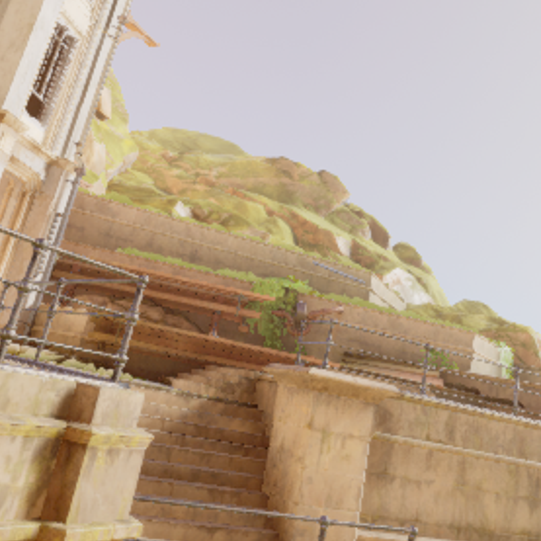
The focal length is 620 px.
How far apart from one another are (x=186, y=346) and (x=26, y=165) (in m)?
5.72

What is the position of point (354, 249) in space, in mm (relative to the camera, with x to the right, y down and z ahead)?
(4115, -1218, 30042)

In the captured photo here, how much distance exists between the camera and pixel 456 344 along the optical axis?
63.0ft

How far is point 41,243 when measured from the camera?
16.7 feet

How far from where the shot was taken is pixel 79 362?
13660 mm

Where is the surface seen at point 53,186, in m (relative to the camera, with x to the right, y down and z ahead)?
(-5.35, -2.20, 15.73)

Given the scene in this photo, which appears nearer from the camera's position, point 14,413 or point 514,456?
point 14,413

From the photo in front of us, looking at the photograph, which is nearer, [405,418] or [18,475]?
[18,475]

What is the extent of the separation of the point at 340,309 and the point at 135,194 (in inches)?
408

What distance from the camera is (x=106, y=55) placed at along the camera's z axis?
1688 cm

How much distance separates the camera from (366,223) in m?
33.2

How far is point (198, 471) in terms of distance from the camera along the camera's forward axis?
9779 millimetres

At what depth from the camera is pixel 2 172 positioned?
1489cm

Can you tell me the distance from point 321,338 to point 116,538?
13508 millimetres

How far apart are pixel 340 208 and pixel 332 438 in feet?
81.0

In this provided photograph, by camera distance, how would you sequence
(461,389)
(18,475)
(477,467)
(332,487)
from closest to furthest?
1. (18,475)
2. (332,487)
3. (477,467)
4. (461,389)

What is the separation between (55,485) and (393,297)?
1988cm

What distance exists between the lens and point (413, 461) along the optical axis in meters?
10.8

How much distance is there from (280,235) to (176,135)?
13524 mm

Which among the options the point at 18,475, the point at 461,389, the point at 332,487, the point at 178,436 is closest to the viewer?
the point at 18,475

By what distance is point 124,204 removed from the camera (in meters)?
18.9

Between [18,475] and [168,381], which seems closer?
[18,475]

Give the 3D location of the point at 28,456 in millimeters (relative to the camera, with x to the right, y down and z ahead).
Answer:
(-1749, 1299, 4942)
